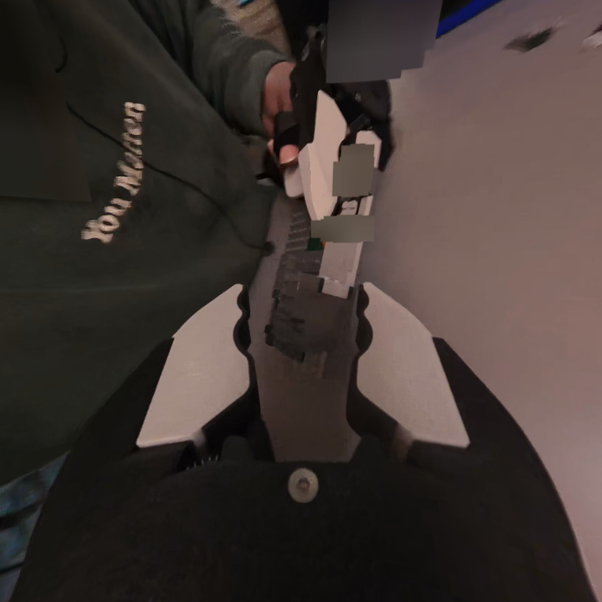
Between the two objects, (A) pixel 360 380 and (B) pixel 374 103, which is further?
(B) pixel 374 103

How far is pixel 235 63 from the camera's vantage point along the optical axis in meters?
0.281

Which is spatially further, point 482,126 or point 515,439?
point 482,126

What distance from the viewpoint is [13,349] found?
174 millimetres

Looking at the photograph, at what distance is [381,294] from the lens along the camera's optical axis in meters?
0.115

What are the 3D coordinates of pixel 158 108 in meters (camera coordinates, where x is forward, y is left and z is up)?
(0.244, 0.131, 0.177)

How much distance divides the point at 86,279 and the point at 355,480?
0.238m

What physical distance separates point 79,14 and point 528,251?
0.385 m

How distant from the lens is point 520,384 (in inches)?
7.01

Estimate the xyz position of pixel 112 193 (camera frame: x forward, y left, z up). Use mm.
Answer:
(212, 152, 86)

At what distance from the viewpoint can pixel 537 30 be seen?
0.251 meters

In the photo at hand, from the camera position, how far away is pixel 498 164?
0.231m

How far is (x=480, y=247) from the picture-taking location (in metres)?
0.217

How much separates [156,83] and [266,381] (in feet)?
1.004

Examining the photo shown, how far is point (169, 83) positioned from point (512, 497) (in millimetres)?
372

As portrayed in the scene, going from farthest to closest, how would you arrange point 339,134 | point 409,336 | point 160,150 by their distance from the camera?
point 160,150
point 339,134
point 409,336

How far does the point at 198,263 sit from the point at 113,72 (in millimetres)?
166

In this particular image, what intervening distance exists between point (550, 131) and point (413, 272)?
6.31 inches

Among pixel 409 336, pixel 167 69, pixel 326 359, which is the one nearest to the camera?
pixel 409 336

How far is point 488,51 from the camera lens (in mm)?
272

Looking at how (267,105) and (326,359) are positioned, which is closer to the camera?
(326,359)

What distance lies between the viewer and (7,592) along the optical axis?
118.4 centimetres

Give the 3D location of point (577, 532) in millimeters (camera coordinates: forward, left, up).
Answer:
(146, -159, -134)
